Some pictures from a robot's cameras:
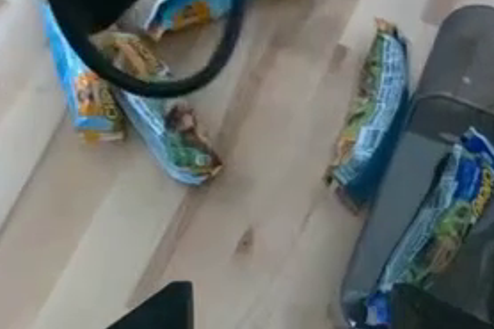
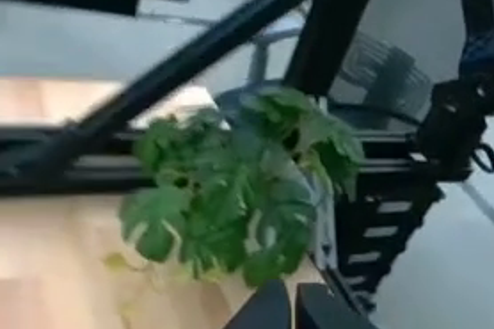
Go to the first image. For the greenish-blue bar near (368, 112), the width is 1.3 inches.
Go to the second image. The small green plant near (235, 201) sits 16.0 inches from the camera.
